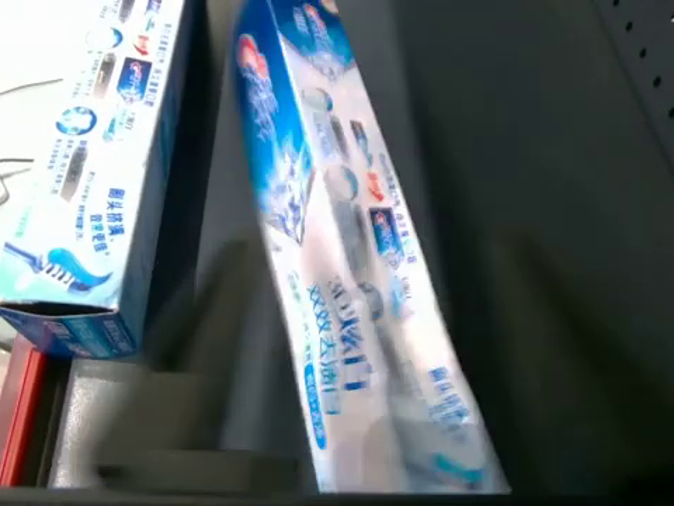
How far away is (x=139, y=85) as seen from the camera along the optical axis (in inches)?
6.19

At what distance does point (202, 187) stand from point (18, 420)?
0.333 ft

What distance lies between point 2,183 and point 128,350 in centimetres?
118.1

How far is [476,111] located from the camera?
0.248 m

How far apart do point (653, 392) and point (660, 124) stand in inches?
5.75

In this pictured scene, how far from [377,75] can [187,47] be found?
0.098m

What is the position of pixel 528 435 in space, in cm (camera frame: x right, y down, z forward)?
(7.1, 6.8, 17.2)

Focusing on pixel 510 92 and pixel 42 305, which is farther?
pixel 510 92

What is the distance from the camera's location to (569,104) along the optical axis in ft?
0.871

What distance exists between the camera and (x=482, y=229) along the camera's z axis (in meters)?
0.207

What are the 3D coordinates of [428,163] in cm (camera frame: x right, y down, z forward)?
(4.4, -4.3, 22.3)

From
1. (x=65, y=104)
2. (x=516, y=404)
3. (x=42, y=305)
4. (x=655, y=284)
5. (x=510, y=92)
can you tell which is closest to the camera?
(x=42, y=305)

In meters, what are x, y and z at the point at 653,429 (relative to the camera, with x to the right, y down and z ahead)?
(0.125, 0.070, 0.181)

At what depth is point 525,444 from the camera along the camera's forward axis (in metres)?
0.170

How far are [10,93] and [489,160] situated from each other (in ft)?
4.539

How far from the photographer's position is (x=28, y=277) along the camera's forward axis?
0.118m

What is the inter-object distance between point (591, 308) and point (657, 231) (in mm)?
66

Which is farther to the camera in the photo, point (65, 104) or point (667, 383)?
point (667, 383)

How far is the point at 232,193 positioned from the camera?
0.630 ft

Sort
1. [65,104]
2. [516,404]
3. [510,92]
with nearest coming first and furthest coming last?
[65,104] → [516,404] → [510,92]

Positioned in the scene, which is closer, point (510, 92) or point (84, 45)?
point (84, 45)

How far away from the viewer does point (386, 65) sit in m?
0.254

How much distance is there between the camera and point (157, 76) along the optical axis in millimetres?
162
